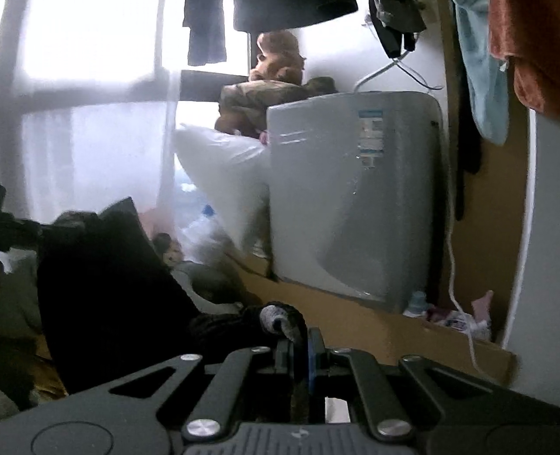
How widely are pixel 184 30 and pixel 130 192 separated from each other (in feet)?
1.874

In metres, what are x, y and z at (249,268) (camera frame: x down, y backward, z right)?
(0.140, -1.110, -0.107)

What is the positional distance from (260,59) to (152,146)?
1.827ft

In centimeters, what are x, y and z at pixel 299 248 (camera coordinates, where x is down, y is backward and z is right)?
(6.3, -100.0, 6.0)

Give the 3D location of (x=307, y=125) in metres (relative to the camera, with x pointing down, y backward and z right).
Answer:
(-0.286, -0.882, 0.074)

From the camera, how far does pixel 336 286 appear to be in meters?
0.927

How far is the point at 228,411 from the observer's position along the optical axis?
0.059m

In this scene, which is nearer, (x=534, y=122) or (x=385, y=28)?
(x=534, y=122)

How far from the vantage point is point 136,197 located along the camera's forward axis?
1.072 meters

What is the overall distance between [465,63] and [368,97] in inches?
10.81

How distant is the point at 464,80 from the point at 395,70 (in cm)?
34.8

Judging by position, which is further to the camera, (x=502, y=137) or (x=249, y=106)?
(x=249, y=106)

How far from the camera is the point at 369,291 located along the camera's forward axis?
2.803 feet

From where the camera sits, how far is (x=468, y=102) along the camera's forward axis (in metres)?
0.717

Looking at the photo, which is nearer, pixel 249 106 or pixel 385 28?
pixel 385 28

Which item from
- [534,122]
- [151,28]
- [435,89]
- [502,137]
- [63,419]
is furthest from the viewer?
[151,28]

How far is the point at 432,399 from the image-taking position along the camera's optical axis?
0.196ft

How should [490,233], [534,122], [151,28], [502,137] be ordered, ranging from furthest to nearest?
[151,28] > [490,233] > [502,137] > [534,122]

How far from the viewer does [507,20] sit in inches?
12.89

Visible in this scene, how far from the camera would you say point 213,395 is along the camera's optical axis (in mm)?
66

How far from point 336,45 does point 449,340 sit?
1146mm

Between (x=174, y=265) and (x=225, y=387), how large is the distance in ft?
3.581

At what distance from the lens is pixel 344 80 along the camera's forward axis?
1.176 m
